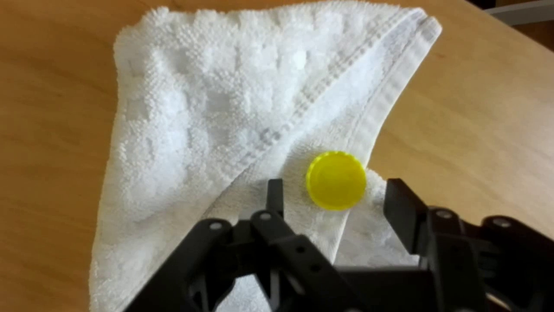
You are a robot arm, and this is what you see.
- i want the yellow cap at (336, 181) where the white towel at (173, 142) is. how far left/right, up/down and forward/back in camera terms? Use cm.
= left 7.4; up 1.8; back 2.7
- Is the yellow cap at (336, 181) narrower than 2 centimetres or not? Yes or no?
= No.
